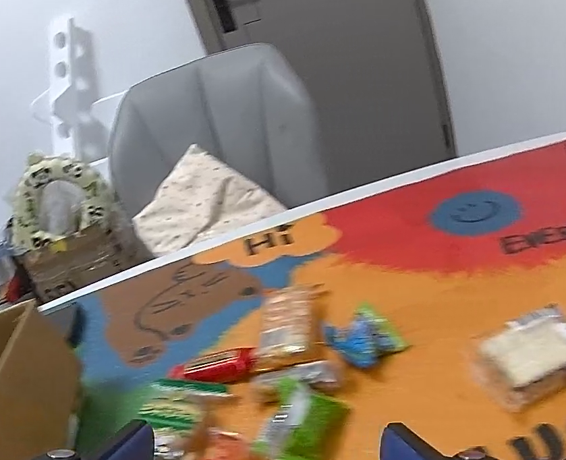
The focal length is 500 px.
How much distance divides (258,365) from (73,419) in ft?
0.511

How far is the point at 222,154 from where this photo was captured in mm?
1114

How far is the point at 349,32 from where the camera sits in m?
1.828

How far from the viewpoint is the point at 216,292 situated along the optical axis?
476 millimetres

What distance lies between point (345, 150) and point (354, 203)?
4.938 feet

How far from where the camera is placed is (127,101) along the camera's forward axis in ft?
3.562

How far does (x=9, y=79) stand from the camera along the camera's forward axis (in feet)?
5.597

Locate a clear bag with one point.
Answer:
(531, 357)

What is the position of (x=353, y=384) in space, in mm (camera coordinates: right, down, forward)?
(47, 101, 320)

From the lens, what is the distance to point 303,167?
1.016 meters

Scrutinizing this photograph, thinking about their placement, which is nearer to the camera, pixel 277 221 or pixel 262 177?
pixel 277 221

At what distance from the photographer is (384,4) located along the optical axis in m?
1.788

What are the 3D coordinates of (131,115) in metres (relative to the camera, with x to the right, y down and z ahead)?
(-0.330, -0.263, 1.070)

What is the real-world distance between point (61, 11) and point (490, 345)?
1.890m

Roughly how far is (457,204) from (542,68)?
926mm

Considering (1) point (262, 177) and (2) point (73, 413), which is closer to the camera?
(2) point (73, 413)

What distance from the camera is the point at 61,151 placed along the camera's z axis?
175.5cm

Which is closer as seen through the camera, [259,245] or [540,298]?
[540,298]
